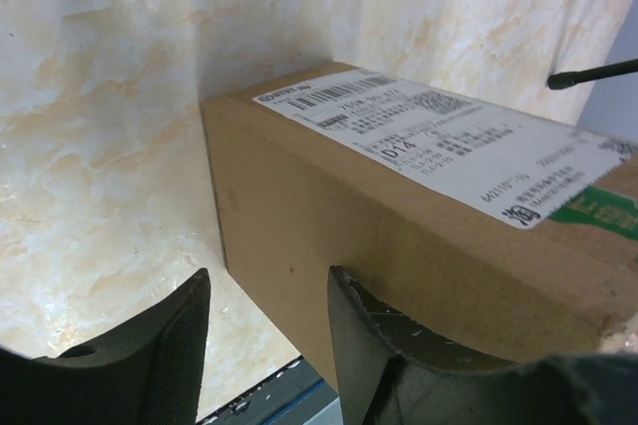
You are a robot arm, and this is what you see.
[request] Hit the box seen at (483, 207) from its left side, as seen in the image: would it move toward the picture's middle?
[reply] No
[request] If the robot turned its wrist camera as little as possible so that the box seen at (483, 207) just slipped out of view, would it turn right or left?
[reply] Left
